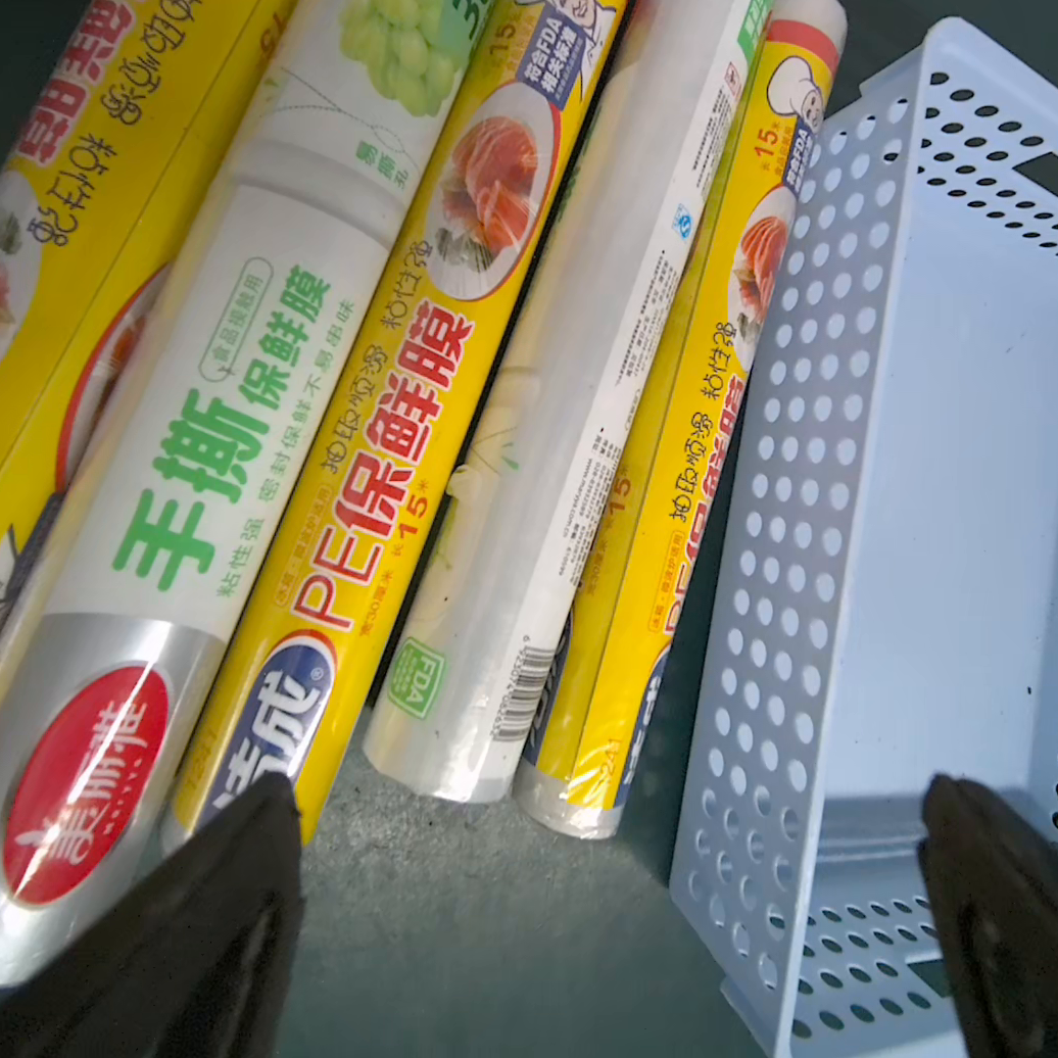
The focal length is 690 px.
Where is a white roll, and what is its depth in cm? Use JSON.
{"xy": [526, 489], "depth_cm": 21.2}
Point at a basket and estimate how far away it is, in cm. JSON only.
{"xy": [975, 595], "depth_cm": 36.9}
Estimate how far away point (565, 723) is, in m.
0.227
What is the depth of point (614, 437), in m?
0.225
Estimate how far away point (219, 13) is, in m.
0.176
